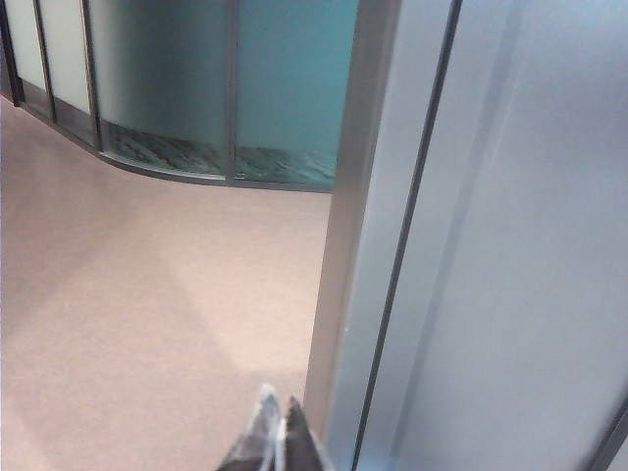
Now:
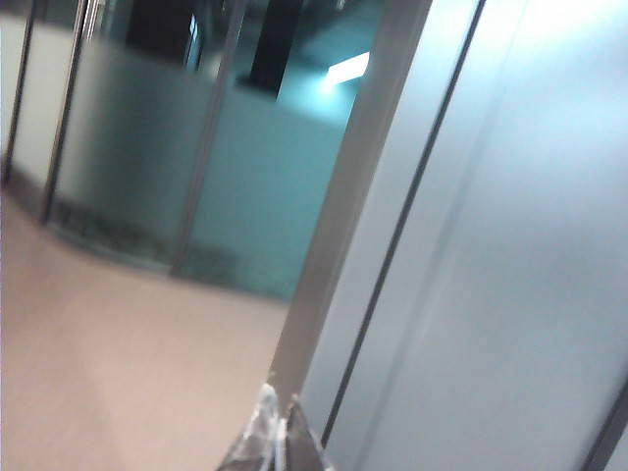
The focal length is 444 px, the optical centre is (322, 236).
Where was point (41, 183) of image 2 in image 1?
[86, 115]
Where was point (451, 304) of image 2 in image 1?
[533, 96]
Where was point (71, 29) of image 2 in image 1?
out of view
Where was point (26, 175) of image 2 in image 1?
[71, 109]
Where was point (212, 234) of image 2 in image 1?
[258, 135]
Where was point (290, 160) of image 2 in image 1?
[323, 38]
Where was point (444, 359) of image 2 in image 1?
[528, 169]
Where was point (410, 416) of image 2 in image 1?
[491, 241]
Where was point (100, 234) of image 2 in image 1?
[153, 154]
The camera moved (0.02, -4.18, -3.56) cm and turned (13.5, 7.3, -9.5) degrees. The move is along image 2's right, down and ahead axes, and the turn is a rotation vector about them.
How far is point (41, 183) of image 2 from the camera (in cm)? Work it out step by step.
Same point in image 1: (86, 115)
Lens distortion: small
Corrected for the turn = (86, 115) rotated by (-13.5, -7.3, 9.5) degrees = (37, 175)
Shift in y = 175 - 183 = -8 px, too small to triangulate
Depth by eye ≈ 265.9 cm
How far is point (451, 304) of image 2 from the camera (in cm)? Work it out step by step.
Same point in image 1: (533, 96)
Lens distortion: small
Corrected for the turn = (533, 96) rotated by (-13.5, -7.3, 9.5) degrees = (471, 237)
Shift in y = 237 - 304 = -67 px
Pixels from centre = 237 - 236 = 1 px
Depth = (focal length · move down - pixels from centre · move ahead) / shift = (444 · (-4.18) - 1 · (-3.56)) / (-67) = (-1855.92 - (-3.56)) / (-67) = -1852.36 / (-67) = 27.6 cm
